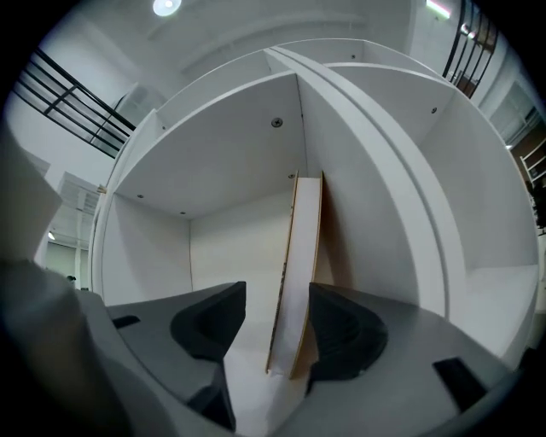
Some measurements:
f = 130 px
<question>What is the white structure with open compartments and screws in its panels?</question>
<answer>A shelving unit</answer>
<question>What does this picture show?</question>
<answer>A gripper with two dark fingertips reaches toward a thin, white-faced object with brown edges leaning inside a white shelf compartment.</answer>
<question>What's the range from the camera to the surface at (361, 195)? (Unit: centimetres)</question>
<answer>7.0 cm</answer>
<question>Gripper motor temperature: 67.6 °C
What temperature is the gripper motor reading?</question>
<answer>67.6 °C</answer>
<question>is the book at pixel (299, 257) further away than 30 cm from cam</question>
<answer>No</answer>
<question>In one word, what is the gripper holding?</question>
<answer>Nothing</answer>
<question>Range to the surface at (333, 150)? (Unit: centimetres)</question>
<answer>9.1 cm</answer>
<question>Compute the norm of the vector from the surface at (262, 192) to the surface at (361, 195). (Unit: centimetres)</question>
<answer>25.6 cm</answer>
